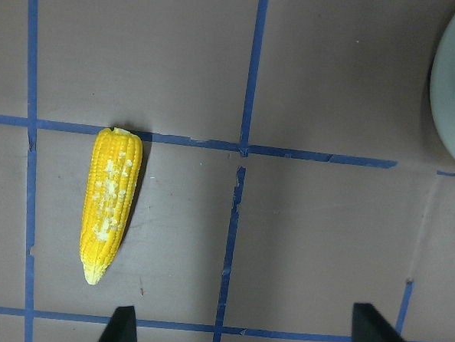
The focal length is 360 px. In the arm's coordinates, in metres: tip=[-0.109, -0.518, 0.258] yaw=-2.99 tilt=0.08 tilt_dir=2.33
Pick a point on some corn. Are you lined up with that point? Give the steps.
Corn: at (116, 151)
Spot straight below the gripper: (214, 194)
Gap right in the picture ≈ -0.100 m
Gap up in the picture ≈ 0.057 m
Picture right, in the arm's axes = (cos(yaw), sin(yaw)) = (cos(-2.99), sin(-2.99)) = (-0.989, -0.151)
Picture up, in the arm's axes = (-sin(yaw), cos(yaw)) = (0.151, -0.989)
Move = gap right · picture right + gap up · picture up = -0.100 · (-0.989, -0.151) + 0.057 · (0.151, -0.989) = (0.108, -0.041) m
New position = tip + move = (-0.109, -0.518) + (0.108, -0.041) = (-0.001, -0.559) m
Length of the move = √(0.108² + (-0.041)²) = 0.116 m
Lined up (within 0.02 m)? 0.116 ≥ 0.02, so no
